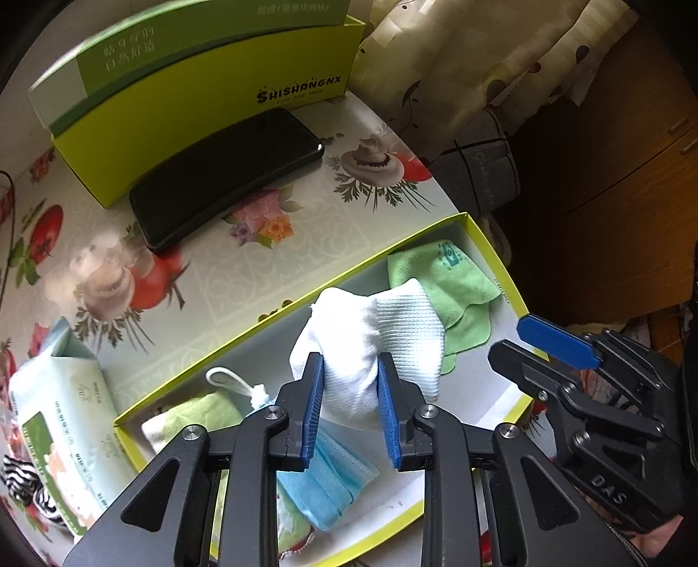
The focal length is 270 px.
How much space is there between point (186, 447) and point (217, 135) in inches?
9.04

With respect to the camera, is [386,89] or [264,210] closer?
[264,210]

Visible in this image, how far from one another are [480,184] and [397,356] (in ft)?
1.639

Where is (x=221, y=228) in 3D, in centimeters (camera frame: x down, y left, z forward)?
(-4.6, 9.1, 17.6)

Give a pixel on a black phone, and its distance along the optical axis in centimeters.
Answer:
(227, 175), 17.7 centimeters

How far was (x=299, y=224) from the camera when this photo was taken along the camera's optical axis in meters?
0.190

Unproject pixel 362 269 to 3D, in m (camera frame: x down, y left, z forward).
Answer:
(-0.014, -0.009, 0.159)

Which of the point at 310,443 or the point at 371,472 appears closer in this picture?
the point at 310,443

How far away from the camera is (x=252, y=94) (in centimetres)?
17.2

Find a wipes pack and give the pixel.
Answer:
[66, 415]

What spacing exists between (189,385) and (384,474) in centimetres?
13.9

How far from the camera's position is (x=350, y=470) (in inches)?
5.09

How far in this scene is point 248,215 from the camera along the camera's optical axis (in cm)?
18.3

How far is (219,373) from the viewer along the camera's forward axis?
5.02 inches

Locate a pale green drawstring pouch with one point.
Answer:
(196,415)

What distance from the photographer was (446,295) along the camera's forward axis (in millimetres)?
183

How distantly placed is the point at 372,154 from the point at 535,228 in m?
0.756

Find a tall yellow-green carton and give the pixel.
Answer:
[196, 100]

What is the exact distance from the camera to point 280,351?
0.153m

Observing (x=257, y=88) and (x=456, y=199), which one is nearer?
(x=257, y=88)

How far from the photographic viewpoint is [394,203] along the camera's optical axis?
0.700ft

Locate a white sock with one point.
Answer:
(367, 332)

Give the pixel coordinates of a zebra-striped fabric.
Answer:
[26,480]
